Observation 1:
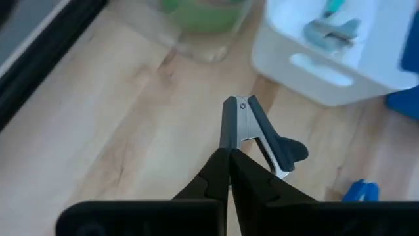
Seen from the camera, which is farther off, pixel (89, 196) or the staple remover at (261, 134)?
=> pixel (89, 196)
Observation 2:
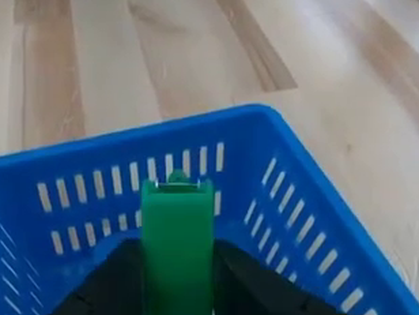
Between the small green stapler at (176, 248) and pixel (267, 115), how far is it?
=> 7.7 centimetres
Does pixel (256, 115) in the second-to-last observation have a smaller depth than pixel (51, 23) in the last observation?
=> yes
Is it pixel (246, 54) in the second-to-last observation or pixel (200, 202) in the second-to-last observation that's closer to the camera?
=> pixel (200, 202) in the second-to-last observation
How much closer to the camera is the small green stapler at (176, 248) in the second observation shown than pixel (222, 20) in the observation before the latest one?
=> 12.8 centimetres
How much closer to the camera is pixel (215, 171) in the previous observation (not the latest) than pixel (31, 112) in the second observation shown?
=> 17.0 centimetres
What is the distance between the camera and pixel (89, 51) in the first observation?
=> 23.4 centimetres
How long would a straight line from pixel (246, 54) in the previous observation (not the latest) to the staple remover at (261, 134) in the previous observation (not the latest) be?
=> 14.6 centimetres
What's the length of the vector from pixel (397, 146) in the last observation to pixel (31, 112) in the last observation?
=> 20.3 centimetres
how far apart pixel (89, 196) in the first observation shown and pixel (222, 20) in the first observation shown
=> 22.7 centimetres
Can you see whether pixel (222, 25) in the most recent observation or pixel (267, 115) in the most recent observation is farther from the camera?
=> pixel (222, 25) in the most recent observation
